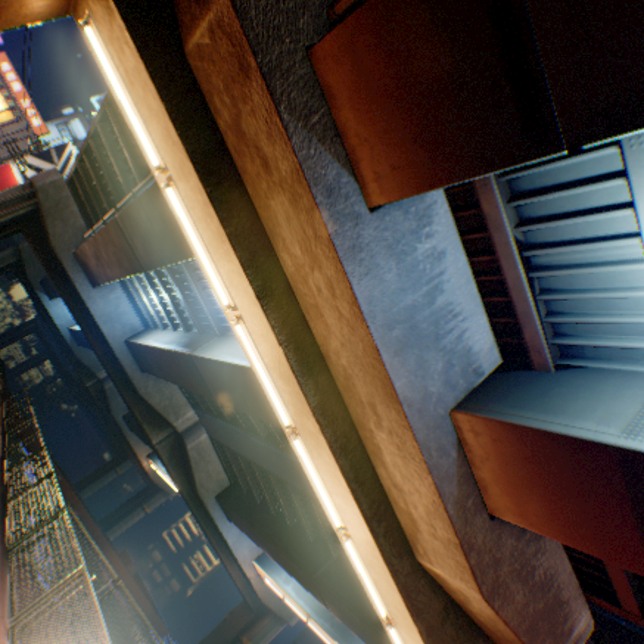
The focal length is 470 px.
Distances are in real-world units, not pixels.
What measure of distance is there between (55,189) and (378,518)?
23165 millimetres

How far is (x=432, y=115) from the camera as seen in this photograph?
520 cm

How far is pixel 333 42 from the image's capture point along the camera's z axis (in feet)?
18.4

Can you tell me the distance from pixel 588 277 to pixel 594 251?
40 cm

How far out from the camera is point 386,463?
810cm

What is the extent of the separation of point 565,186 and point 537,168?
0.40 meters

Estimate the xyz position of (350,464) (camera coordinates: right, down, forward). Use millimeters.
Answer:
(443, 2464, 8198)

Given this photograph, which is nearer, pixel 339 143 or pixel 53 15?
pixel 339 143

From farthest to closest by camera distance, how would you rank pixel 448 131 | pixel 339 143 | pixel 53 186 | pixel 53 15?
pixel 53 186 > pixel 53 15 > pixel 339 143 > pixel 448 131

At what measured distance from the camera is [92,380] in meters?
49.1

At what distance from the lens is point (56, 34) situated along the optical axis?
57.3 meters

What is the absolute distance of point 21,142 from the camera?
105 ft

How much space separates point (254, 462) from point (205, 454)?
5954 mm

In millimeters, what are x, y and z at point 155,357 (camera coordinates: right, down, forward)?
(-7991, 1698, 21696)

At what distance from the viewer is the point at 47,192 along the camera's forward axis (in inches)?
900

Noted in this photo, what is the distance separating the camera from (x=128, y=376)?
25.5 m

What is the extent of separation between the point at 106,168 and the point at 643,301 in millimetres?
18216

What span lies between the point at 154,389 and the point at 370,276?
22.8 meters

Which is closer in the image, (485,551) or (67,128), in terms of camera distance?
(485,551)

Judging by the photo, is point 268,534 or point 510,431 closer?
point 510,431

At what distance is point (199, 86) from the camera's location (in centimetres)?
648

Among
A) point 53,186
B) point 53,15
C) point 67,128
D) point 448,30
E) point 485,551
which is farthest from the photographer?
point 67,128

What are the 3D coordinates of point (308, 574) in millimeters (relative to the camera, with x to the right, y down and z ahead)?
(-657, 10925, 20395)
